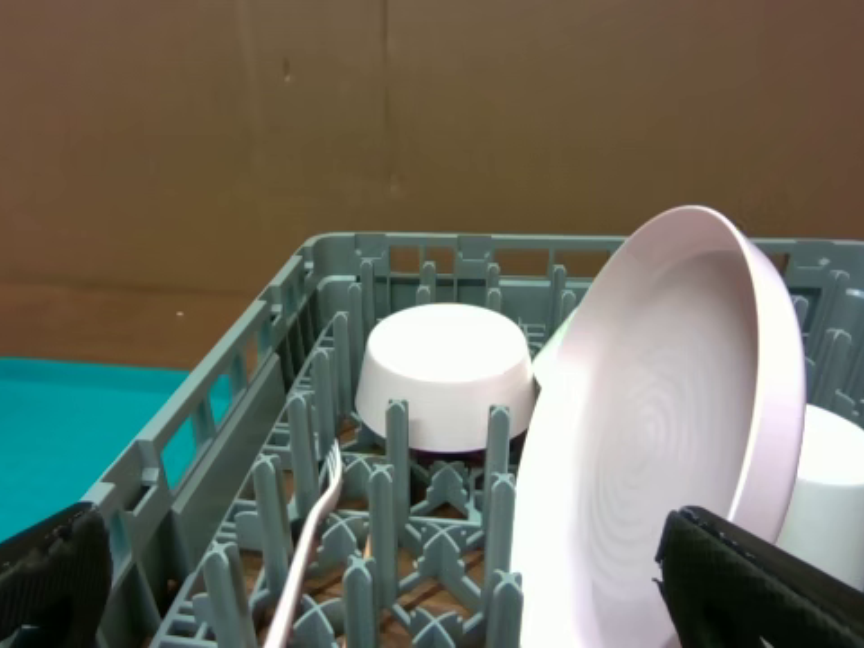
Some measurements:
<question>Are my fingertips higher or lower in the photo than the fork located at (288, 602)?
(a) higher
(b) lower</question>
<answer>a</answer>
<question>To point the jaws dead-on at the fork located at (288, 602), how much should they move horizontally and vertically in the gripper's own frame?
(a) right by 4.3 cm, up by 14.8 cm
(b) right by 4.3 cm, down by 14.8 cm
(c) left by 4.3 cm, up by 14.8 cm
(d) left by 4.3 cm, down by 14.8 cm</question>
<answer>d</answer>
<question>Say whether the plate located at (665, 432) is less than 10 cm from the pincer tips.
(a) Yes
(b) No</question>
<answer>b</answer>
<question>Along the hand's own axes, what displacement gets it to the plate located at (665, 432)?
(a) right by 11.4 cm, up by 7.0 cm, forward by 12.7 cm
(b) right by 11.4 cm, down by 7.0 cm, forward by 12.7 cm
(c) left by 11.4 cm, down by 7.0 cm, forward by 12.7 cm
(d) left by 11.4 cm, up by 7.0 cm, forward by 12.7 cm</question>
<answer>b</answer>
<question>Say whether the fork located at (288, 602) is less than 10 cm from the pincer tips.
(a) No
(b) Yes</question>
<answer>a</answer>
